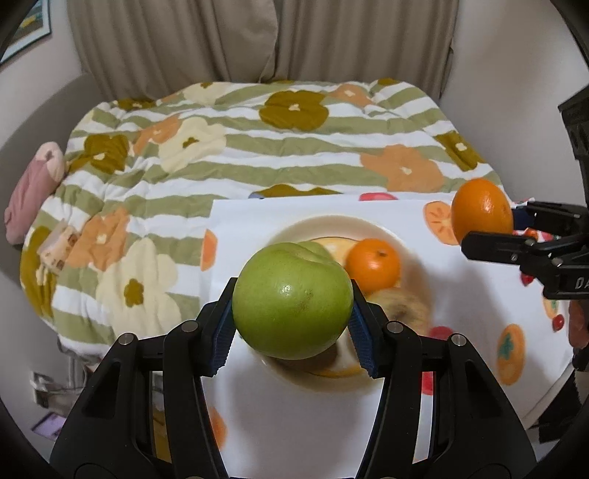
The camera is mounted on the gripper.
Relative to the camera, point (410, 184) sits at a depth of 583 millimeters.
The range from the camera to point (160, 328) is 386 millimeters.
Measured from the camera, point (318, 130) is 724 millimeters away.
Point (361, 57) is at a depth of 940 millimeters.
